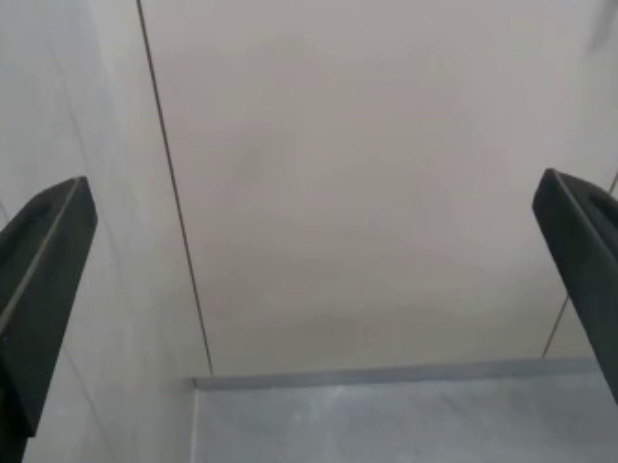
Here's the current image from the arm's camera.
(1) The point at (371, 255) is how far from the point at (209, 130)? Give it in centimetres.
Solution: roughly 20.9 centimetres
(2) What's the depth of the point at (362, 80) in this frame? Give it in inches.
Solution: roughly 18.1 inches
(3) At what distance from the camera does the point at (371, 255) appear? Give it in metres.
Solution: roughly 0.592 metres
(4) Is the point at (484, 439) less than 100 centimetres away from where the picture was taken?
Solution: yes
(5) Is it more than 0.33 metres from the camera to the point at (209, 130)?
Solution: yes
